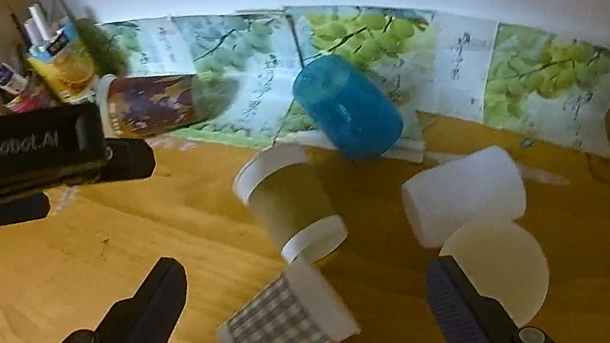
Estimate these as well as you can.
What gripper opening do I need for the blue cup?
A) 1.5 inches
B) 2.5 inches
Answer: B
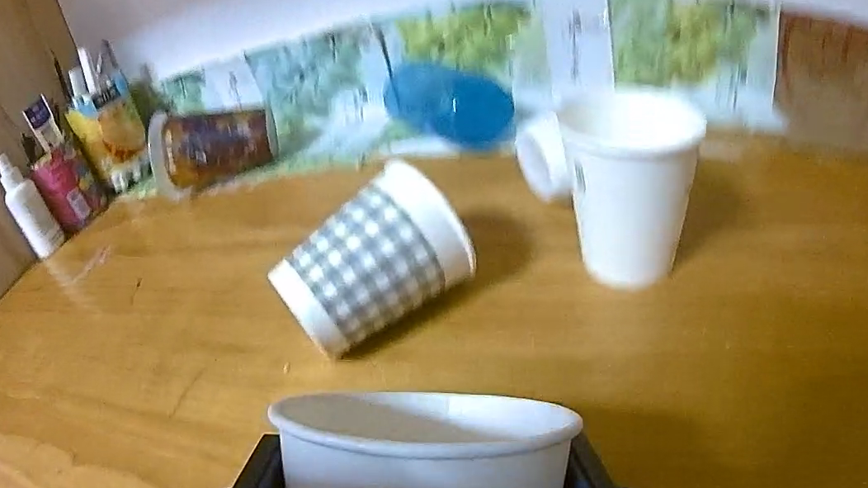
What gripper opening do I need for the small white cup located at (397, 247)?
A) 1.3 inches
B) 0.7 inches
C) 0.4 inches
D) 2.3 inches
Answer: D
